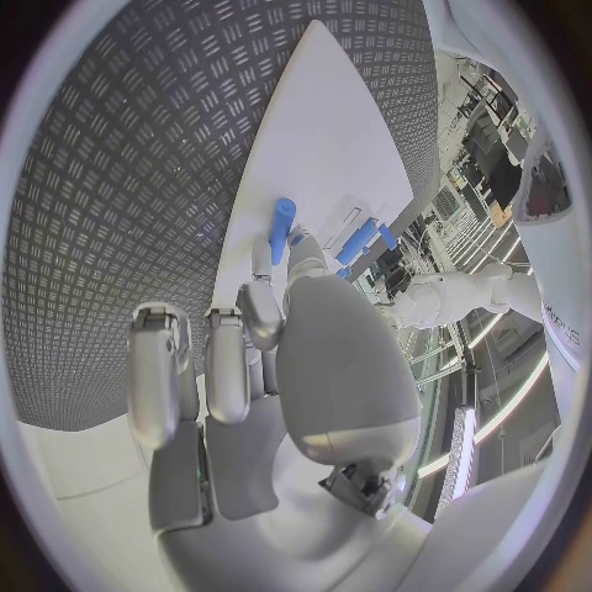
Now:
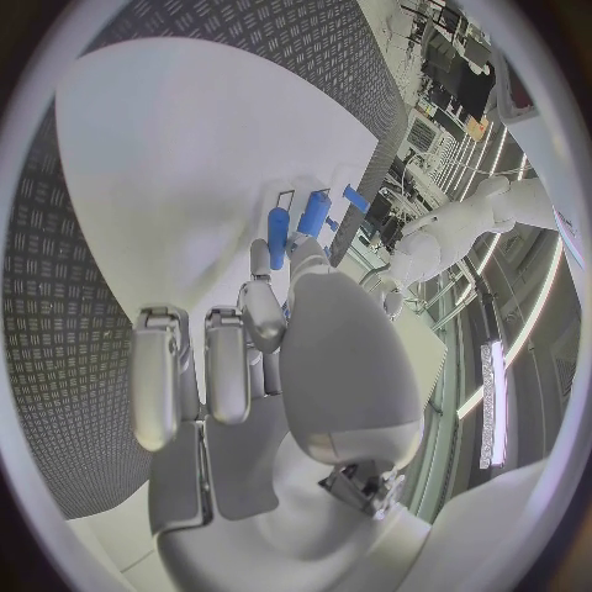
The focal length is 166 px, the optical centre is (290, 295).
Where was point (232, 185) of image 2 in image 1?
[334, 184]
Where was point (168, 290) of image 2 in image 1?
[263, 230]
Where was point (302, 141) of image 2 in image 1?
[375, 178]
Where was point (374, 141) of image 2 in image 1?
[411, 196]
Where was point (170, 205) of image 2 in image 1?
[305, 171]
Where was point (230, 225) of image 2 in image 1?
[318, 209]
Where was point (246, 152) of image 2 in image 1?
[350, 168]
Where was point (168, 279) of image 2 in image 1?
[269, 221]
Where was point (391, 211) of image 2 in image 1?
[401, 262]
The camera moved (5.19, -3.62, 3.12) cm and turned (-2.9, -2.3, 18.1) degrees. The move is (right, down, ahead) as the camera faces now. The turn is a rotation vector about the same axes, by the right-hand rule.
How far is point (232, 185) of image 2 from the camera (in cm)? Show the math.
Same point in image 1: (334, 184)
Lens distortion: too large to triangulate
Depth by eye ≈ 9.1 cm
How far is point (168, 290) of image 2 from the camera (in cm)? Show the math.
Same point in image 1: (263, 230)
Lens distortion: too large to triangulate
Depth by eye ≈ 9.3 cm
